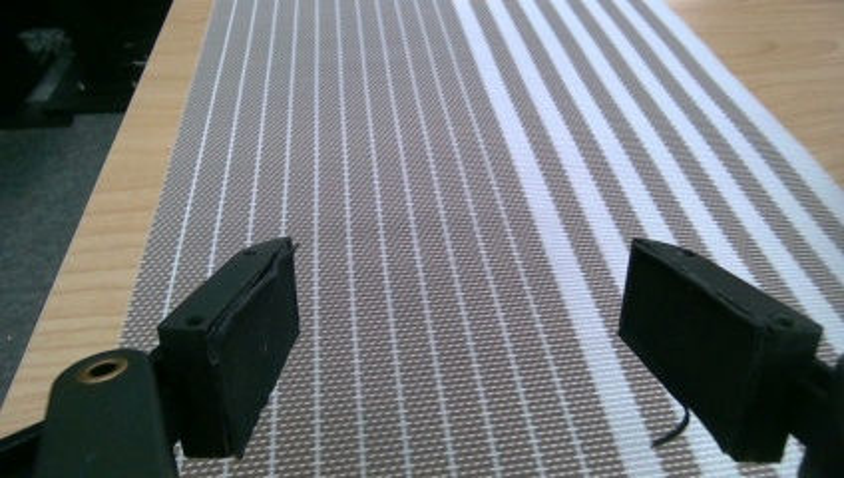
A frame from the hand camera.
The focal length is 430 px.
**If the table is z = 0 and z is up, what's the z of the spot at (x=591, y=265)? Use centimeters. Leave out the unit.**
0.0

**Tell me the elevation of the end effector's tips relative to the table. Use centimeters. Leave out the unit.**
4.3

